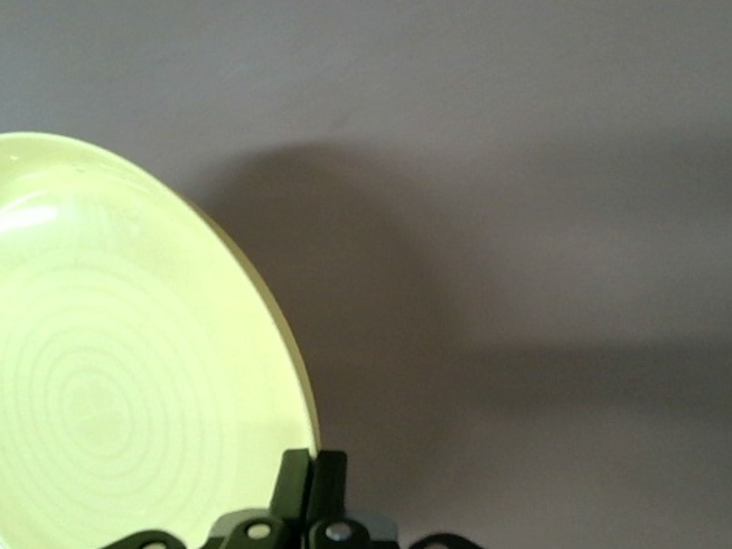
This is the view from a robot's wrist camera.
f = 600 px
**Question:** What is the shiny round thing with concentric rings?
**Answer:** It is a yellow-green plate.

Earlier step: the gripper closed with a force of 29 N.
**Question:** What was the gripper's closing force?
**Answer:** 29 N

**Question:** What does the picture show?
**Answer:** A black gripper is at the edge of a shiny yellow-green plate, with shadows on a plain grey surface behind it.

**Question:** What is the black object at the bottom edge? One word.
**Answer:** Gripper

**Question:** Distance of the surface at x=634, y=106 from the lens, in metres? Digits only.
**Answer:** 0.216

